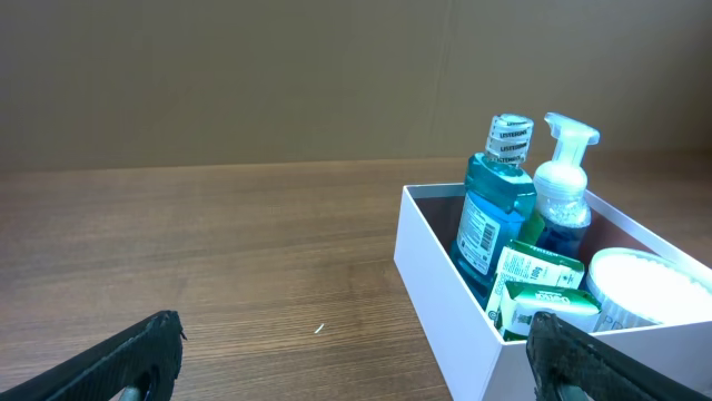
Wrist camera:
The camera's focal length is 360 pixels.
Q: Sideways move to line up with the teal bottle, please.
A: right: 11.6 cm
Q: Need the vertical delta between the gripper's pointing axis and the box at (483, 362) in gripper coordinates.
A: down: 11.0 cm
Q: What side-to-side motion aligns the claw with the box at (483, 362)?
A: right: 7.7 cm
